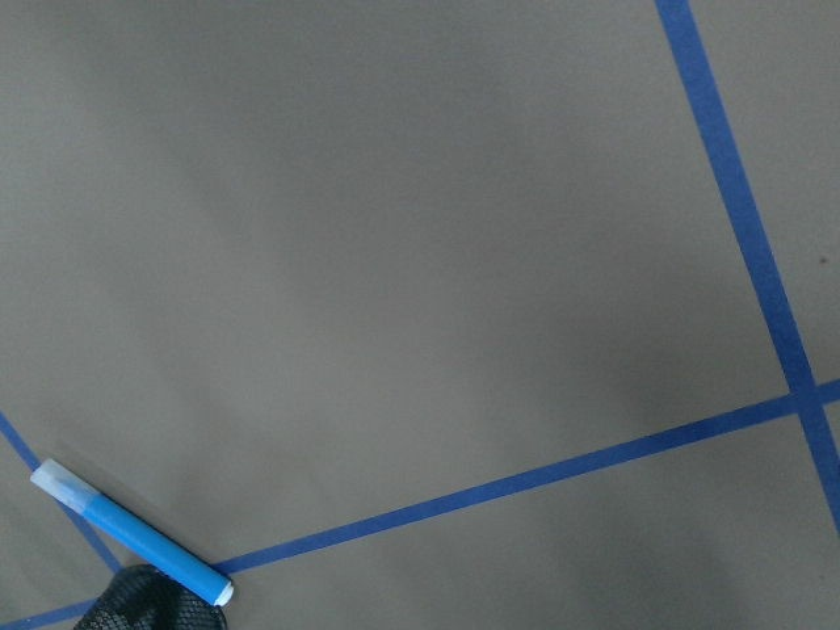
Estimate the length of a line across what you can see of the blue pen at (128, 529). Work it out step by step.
Physical size: about 13.2 cm
Edge pixels: (38, 469), (229, 597)
Size in the image = sqrt((229 - 38)^2 + (597 - 469)^2) = 230 px
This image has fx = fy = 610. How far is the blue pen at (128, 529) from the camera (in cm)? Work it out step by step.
Distance = focal length * physical size / size in the image = 610 * 13.2 / 230 = 35.0 cm
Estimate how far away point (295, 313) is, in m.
0.29
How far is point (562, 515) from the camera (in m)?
0.30
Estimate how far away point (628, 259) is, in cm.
24.9
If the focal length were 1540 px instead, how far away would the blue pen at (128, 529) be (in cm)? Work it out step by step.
Distance = focal length * physical size / size in the image = 1540 * 13.2 / 230 = 88.4 cm
